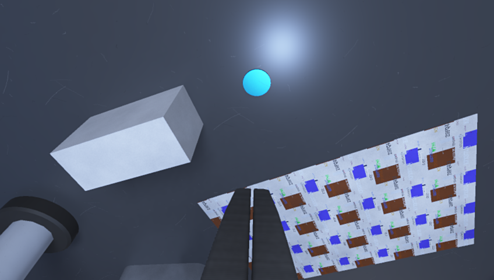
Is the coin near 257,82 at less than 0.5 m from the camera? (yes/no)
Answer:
Yes
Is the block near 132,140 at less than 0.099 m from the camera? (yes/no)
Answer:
No
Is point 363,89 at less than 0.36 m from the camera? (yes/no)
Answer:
Yes
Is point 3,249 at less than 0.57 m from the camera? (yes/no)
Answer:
Yes
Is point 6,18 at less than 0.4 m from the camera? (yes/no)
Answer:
Yes
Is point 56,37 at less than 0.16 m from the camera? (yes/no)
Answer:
No
